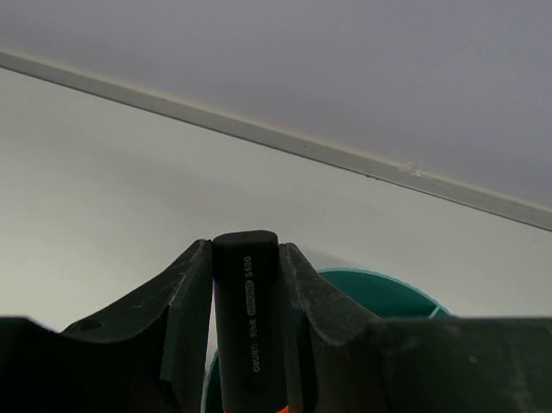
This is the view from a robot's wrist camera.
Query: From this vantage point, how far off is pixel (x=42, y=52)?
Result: about 47.4 cm
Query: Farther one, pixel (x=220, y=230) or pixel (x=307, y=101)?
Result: pixel (x=307, y=101)
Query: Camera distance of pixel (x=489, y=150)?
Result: about 39.0 cm
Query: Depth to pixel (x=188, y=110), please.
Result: about 45.4 cm
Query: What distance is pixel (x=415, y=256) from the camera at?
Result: about 35.4 cm
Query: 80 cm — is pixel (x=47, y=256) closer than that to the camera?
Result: yes
